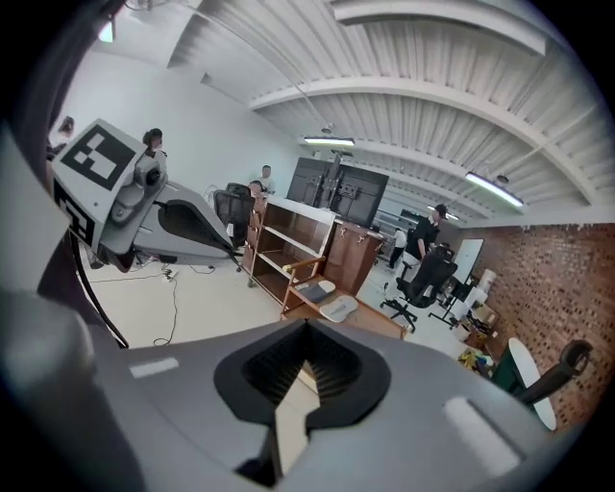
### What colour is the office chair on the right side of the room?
The office chair is black.

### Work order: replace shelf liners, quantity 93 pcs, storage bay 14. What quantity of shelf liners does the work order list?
The work order lists 93 pcs of shelf liners.

### Which is more close to camera, the spot at pixel <315, 286> or the grey slipper at pixel <338, 308>?
the grey slipper

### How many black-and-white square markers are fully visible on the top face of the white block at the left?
There is one black-and-white square marker on that face.

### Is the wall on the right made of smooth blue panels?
No, it's reddish-brown brick.

